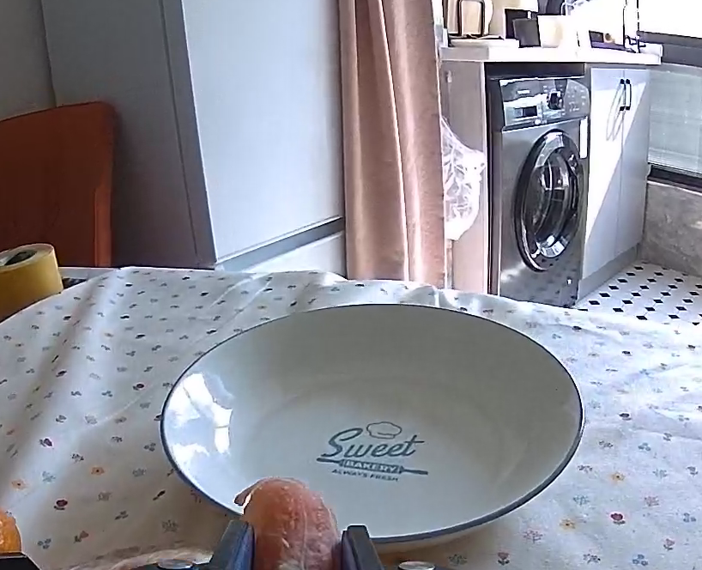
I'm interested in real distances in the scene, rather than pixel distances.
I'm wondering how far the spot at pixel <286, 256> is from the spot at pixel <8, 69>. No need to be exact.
30 inches

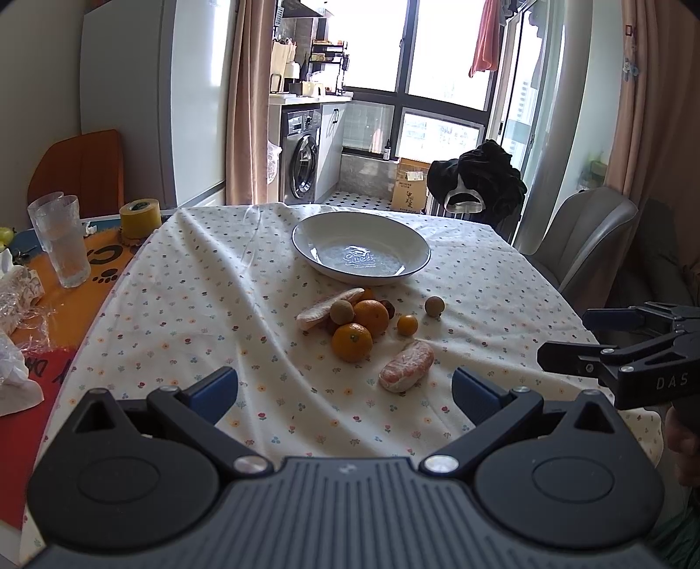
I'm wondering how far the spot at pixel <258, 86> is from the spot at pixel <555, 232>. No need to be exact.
56 inches

